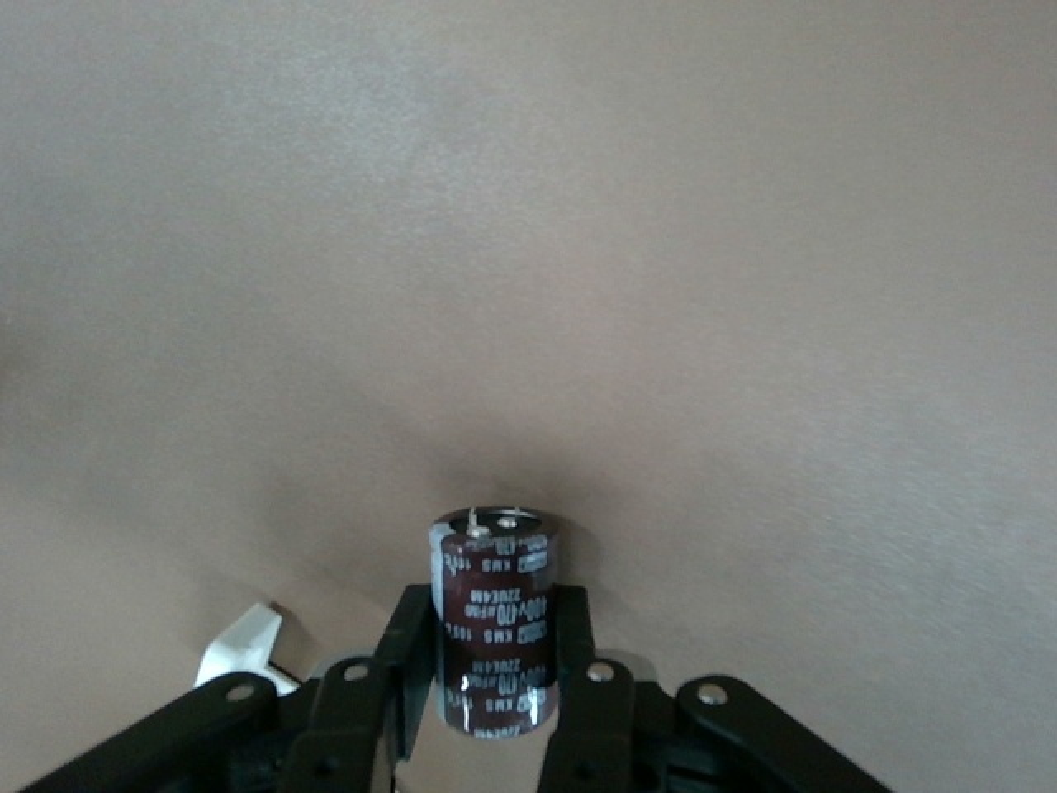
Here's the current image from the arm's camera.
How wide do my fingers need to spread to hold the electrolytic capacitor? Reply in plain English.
About 1.0 inches.
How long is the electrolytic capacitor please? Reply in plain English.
around 2.0 inches
